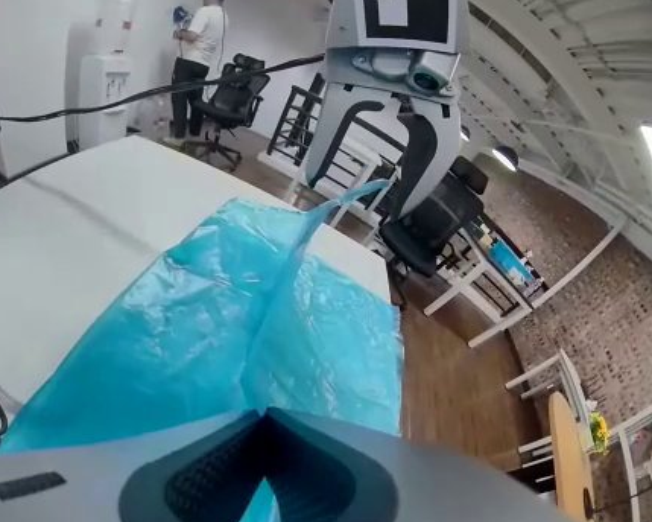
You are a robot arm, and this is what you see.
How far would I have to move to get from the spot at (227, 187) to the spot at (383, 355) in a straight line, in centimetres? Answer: About 36.5 centimetres.
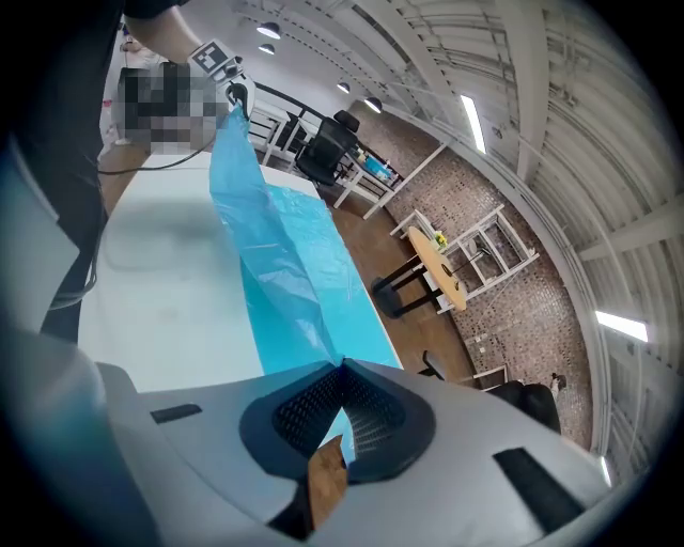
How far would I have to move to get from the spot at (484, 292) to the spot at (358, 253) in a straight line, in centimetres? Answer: About 267.4 centimetres.
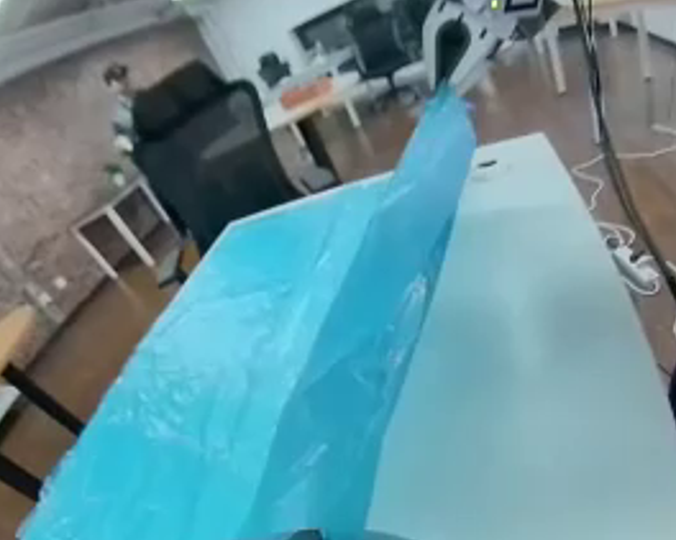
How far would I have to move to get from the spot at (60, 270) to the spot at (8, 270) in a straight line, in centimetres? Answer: About 53.2 centimetres.
